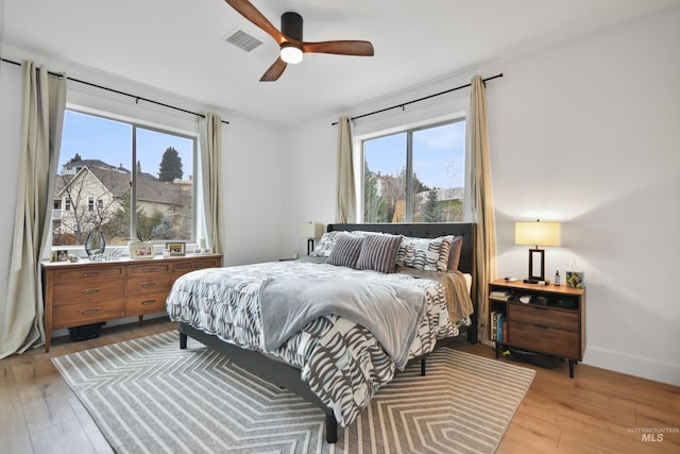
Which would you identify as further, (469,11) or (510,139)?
(510,139)

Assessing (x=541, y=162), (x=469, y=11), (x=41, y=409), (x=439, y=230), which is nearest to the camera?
(x=41, y=409)

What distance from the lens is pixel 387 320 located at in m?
2.01

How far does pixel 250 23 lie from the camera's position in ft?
9.01

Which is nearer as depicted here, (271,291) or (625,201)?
(271,291)

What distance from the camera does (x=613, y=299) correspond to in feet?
9.03

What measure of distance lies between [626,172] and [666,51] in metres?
0.97

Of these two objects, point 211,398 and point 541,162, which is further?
point 541,162

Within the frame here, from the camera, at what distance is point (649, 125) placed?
2.61 metres

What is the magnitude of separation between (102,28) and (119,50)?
36 centimetres

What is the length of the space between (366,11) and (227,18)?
1165mm

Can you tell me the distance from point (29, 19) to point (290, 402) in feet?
12.5

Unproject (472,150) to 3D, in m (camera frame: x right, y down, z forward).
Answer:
(1.45, -0.84, 3.51)

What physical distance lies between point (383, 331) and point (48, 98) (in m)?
4.00

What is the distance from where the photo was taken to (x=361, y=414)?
2.05m

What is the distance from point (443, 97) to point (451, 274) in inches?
85.4

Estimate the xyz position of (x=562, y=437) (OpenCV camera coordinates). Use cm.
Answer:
(127, 120, 183)

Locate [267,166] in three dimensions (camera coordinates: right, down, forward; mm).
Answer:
(-1266, -1054, 5555)

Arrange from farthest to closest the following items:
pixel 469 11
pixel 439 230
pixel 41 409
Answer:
pixel 439 230, pixel 469 11, pixel 41 409

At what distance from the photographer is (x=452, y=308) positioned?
2799 mm

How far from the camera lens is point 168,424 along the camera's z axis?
6.35 ft

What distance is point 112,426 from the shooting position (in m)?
1.90

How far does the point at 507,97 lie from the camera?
334 cm
